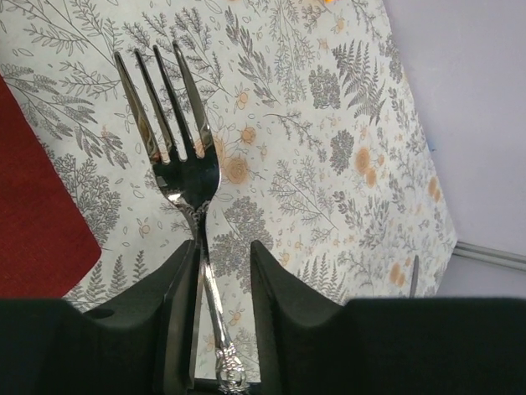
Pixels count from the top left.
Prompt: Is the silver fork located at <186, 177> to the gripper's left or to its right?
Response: Left, judging by the image.

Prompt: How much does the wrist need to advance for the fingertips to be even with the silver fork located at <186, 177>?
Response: Roughly 17 millimetres.

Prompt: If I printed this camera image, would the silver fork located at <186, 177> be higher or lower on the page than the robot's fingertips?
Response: In the camera image, the silver fork located at <186, 177> appears higher than the robot's fingertips.

